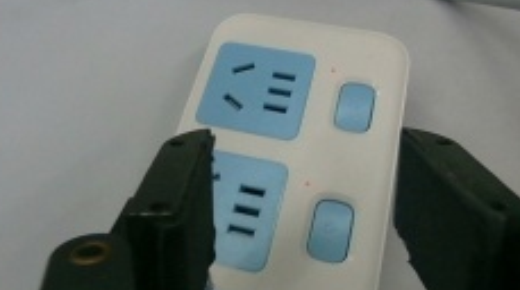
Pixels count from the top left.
I need the 3D location of the power strip in the camera's coordinate frame (x right, y down, z forward). What is it in centimetres?

(1.0, -1.2, 16.5)

Express the location of the blue switch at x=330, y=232 relative to the camera as a 3D vector in centimetres, with the axes being x right, y down, z forward.

(1.9, 2.9, 14.5)

